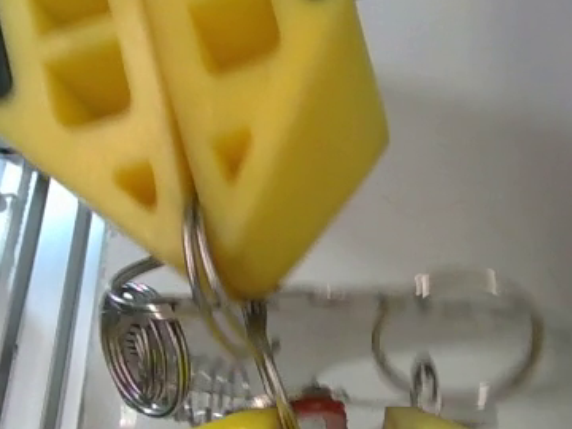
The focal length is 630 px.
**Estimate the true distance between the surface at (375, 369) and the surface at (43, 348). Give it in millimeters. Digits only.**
175

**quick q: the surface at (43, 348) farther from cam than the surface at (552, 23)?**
no

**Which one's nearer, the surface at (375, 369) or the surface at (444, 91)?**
surface at (375, 369)

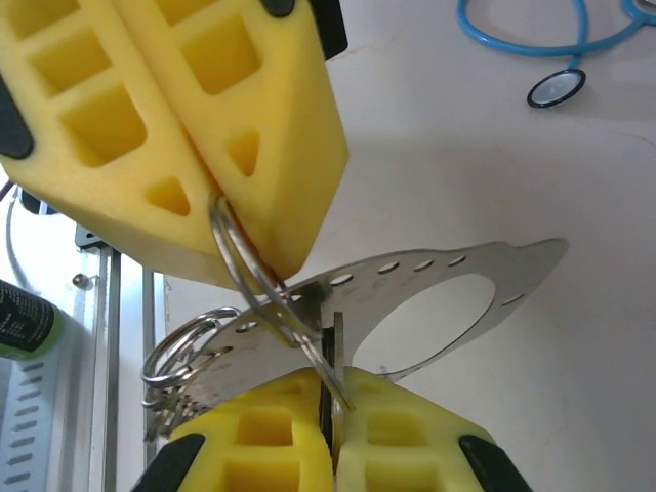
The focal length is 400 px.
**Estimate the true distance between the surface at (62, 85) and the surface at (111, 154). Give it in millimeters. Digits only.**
13

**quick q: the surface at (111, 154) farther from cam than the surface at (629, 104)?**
no

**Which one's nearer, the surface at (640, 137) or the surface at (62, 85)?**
surface at (62, 85)

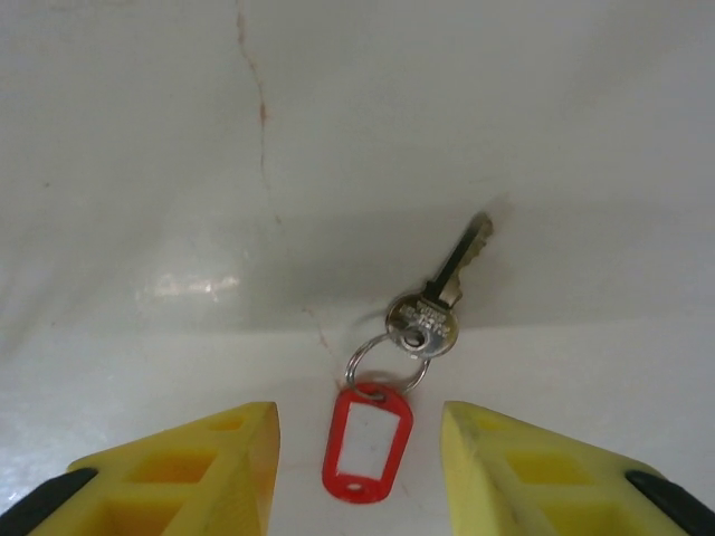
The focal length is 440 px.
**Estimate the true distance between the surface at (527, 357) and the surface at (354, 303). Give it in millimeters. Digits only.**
49

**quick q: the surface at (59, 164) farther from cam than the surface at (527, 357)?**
no

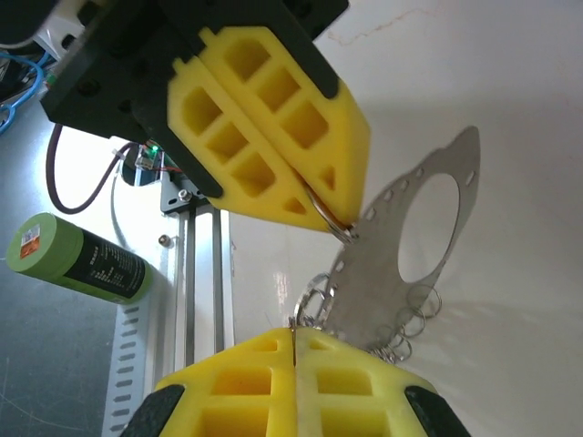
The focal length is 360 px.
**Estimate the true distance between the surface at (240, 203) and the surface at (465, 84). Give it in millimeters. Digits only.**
296

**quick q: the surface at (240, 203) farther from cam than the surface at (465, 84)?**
no

